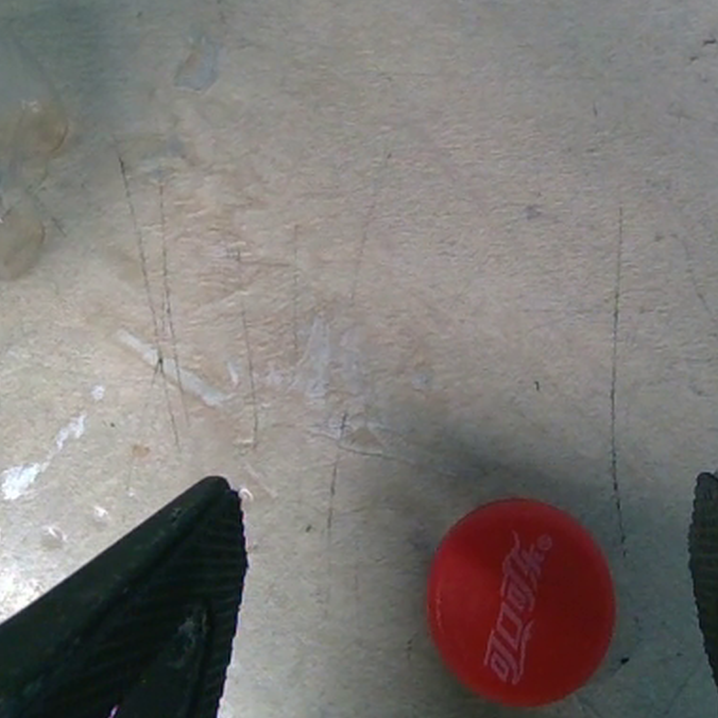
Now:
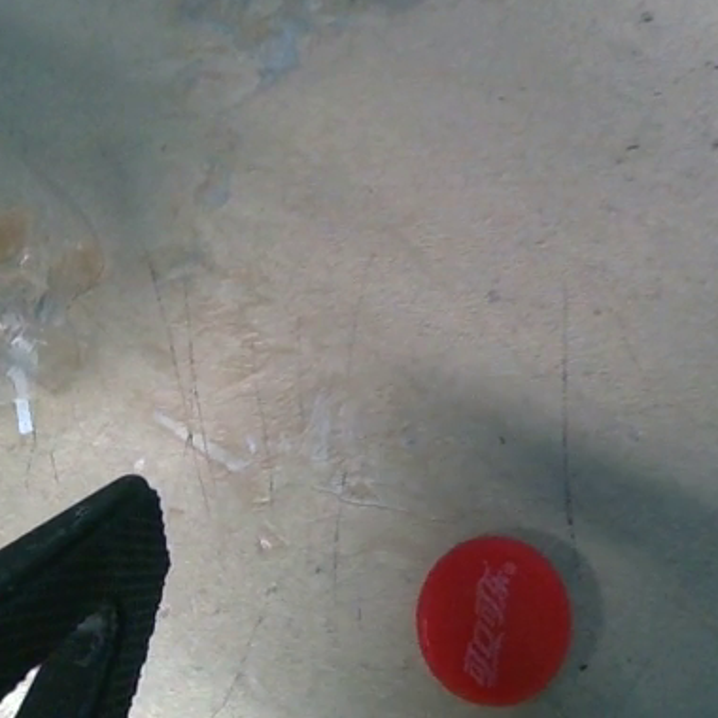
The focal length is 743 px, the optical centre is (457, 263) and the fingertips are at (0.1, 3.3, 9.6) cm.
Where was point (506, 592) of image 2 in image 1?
[539, 572]
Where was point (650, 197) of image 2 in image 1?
out of view
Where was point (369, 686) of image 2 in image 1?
[364, 668]
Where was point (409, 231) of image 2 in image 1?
[433, 129]
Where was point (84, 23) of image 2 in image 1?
out of view
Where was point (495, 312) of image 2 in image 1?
[535, 232]
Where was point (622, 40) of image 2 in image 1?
out of view
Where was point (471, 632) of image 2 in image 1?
[494, 616]
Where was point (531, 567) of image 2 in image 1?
[569, 541]
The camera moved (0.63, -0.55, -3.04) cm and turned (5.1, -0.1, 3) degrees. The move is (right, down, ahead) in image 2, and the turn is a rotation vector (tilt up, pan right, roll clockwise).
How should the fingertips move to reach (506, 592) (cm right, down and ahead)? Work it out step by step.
Match in image 1: (539, 572)
Lens distortion: small
Corrected for the turn = (539, 572) rotated by (-5.1, 0.1, -3) degrees = (562, 648)
Shift in x = 562 - 506 = 56 px
Pixels from centre = 562 - 457 = 105 px
Depth = (focal length * move right - pixels from centre * move ahead) / shift = (743 * 0.63 - 105 * (-3.04)) / 56 = (468.09 - (-319.2)) / 56 = 787.29 / 56 = 14.1 cm
Right of the camera = (x - centre x) * depth / focal length = (506 - 457) * 14.1 / 743 = 0.9 cm
Down from the camera = (y - centre y) * depth / focal length = (592 - 263) * 14.1 / 743 = 6.2 cm
Offset = (right, down, depth) - fingertips = (0.9, 6.2, 14.1) - (0.1, 3.3, 9.6) = (0.8, 2.9, 4.5) cm
If I closed now, would that point be between the fingertips? no
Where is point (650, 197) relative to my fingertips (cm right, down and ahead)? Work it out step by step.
Match in image 1: out of view, so can't triangulate
Depth by eye ≈ 18.1 cm
Right of the camera = (x - centre x) * depth / focal length = (650 - 457) * 18.1 / 743 = 4.7 cm
Down from the camera = (y - centre y) * depth / focal length = (197 - 263) * 18.1 / 743 = -1.6 cm
Offset = (right, down, depth) - fingertips = (4.7, -1.6, 18.1) - (0.1, 3.3, 9.6) = (4.6, -4.9, 8.5) cm
If I closed now, would that point be between the fingertips? no
